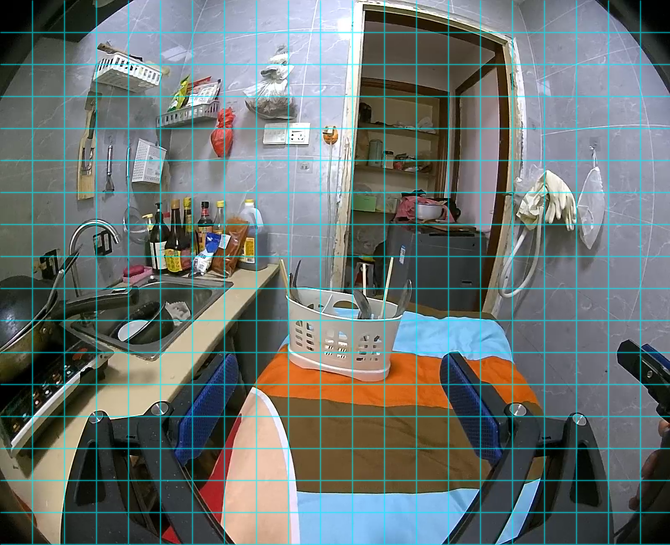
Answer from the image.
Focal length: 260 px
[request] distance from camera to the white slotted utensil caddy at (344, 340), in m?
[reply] The distance from the camera to the white slotted utensil caddy at (344, 340) is 0.400 m.
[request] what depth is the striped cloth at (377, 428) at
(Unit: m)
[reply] Seen from the camera, the striped cloth at (377, 428) lies at a depth of 0.322 m.
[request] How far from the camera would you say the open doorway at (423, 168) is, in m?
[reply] The estimated depth of the open doorway at (423, 168) from the camera is 2.045 m.
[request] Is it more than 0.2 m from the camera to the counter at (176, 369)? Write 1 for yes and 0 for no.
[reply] 1
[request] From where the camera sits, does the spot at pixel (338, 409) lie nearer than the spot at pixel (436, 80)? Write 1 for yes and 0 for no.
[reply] 1
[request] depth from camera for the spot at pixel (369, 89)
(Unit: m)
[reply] The camera is separated from the spot at pixel (369, 89) by 1.786 m.
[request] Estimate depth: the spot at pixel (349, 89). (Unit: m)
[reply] The depth at the spot at pixel (349, 89) is 0.764 m.
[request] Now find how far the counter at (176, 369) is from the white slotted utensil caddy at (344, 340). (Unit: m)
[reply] The Euclidean distance from the white slotted utensil caddy at (344, 340) to the counter at (176, 369) measures 0.310 m.
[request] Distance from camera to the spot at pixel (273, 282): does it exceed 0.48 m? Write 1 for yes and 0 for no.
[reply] 1
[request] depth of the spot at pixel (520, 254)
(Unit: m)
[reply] The depth of the spot at pixel (520, 254) is 0.923 m.
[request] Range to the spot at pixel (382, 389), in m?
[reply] The spot at pixel (382, 389) appears at a camera distance of 0.406 m.
